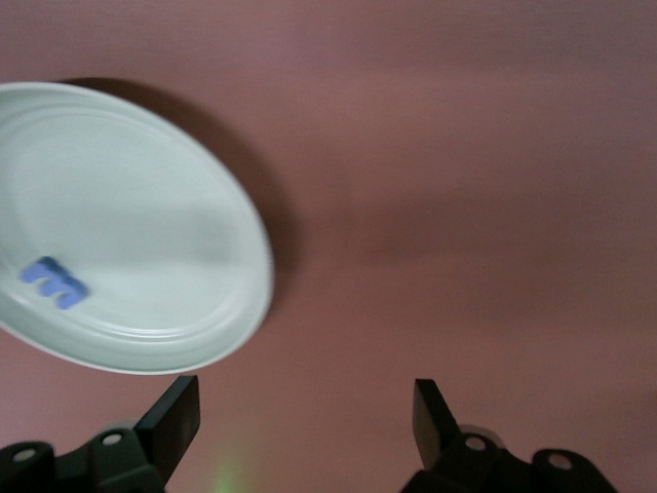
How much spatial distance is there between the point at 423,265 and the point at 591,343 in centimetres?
16.1

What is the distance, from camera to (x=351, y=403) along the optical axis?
1.143 ft

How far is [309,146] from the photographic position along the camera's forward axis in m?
0.221

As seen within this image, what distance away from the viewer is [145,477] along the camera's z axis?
0.091 metres

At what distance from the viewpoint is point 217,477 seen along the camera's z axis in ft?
1.379

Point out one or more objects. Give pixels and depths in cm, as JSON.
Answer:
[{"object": "pale green plate", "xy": [123, 225], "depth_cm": 24.4}]

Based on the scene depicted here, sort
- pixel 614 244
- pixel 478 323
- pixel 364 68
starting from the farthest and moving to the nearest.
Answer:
pixel 478 323
pixel 614 244
pixel 364 68

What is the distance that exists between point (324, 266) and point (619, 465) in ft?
1.290

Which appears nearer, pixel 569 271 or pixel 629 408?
pixel 569 271

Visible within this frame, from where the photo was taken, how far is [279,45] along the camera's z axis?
0.194m

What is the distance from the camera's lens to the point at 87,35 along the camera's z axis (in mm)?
191

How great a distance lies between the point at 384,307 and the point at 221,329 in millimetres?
116

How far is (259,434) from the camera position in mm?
376

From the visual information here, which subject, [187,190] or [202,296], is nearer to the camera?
[187,190]

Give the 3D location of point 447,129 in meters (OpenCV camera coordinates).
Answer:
(0.063, -0.066, 0.217)

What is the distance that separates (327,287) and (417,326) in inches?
3.01

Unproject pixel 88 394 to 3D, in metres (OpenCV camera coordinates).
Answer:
(-0.212, 0.126, 0.345)

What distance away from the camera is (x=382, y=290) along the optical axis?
0.278m
